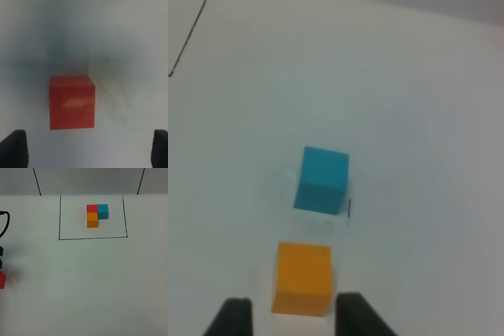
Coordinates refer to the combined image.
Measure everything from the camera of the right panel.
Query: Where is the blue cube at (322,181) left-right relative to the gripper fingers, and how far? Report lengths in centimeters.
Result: Right by 5 centimeters.
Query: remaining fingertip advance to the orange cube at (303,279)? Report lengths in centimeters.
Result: Roughly 20 centimeters.
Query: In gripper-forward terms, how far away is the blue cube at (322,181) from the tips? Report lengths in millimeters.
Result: Roughly 282 millimeters.
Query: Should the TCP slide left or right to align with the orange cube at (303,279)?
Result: Right.
